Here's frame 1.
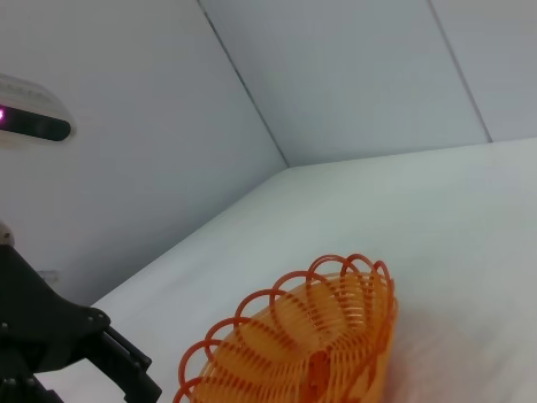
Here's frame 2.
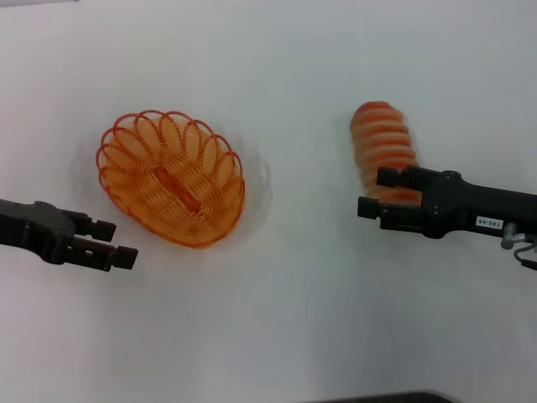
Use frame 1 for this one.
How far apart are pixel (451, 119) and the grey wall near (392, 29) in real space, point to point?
10.7 cm
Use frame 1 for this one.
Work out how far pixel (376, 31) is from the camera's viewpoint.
70.5 cm
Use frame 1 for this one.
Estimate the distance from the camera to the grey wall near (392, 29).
68.4 cm
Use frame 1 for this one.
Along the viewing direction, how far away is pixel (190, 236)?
93.3 cm
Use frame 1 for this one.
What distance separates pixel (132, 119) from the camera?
91.7 cm
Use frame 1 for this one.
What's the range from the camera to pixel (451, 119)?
68.4 cm
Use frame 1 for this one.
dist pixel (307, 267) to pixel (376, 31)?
26.5 cm
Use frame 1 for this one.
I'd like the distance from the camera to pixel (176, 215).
95.0 cm
